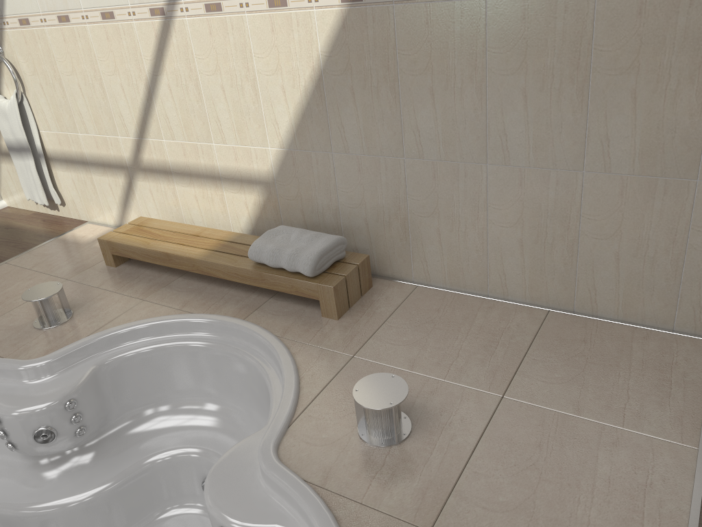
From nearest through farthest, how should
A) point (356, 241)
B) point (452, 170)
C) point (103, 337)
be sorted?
1. point (452, 170)
2. point (103, 337)
3. point (356, 241)

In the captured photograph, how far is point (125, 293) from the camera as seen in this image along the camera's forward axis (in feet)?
8.38

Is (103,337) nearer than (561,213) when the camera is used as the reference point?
No

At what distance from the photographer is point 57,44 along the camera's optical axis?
2831 mm

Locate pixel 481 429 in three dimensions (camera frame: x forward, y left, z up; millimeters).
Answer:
(1628, -350, -445)

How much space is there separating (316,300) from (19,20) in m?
2.02

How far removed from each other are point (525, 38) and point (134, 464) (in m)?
1.95

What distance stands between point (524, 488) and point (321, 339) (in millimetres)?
871

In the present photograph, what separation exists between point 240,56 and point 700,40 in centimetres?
153

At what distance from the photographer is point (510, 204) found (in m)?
2.01

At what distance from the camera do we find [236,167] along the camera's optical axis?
8.49 feet

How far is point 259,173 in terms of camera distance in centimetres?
253

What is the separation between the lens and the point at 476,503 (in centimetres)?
142

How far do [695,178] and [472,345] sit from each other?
0.80 m

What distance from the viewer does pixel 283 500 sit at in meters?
1.54

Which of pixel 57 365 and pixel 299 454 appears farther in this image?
pixel 57 365

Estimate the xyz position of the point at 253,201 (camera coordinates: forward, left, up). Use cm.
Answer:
(263, 42, 27)

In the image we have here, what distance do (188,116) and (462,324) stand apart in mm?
1463

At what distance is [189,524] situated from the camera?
2.25 metres

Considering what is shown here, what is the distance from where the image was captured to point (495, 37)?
1.80 m

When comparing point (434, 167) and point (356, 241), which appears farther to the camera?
point (356, 241)

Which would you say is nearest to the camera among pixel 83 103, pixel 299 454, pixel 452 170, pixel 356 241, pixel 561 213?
pixel 299 454

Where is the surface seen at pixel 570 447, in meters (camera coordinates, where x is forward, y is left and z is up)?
(1.54, -0.55, -0.47)
